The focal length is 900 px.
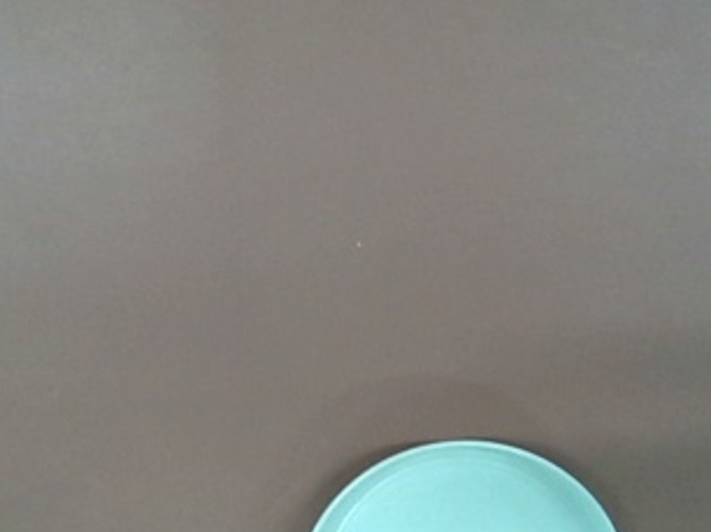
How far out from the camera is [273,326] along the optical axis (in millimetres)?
536

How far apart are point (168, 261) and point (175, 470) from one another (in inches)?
5.07

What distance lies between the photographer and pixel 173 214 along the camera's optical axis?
0.53 meters

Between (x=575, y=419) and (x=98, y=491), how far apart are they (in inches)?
11.56

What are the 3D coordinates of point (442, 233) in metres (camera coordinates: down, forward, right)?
(-0.019, 0.532, 0.050)

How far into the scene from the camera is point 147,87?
51.8cm

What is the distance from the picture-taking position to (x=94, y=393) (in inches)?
21.13

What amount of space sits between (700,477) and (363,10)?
34.4 centimetres

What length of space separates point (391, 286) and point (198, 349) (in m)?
0.12

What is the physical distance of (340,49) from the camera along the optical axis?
520mm

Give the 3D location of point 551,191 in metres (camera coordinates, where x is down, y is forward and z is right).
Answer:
(-0.043, 0.532, 0.114)

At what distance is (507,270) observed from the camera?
1.758ft

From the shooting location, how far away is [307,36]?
51.8 centimetres

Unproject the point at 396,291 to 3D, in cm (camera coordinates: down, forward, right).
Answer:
(1.5, 53.5, 2.3)

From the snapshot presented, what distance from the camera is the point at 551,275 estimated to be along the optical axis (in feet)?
1.76

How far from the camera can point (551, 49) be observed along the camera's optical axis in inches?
20.59

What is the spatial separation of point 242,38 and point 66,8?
0.10 metres

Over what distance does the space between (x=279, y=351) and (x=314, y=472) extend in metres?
0.08
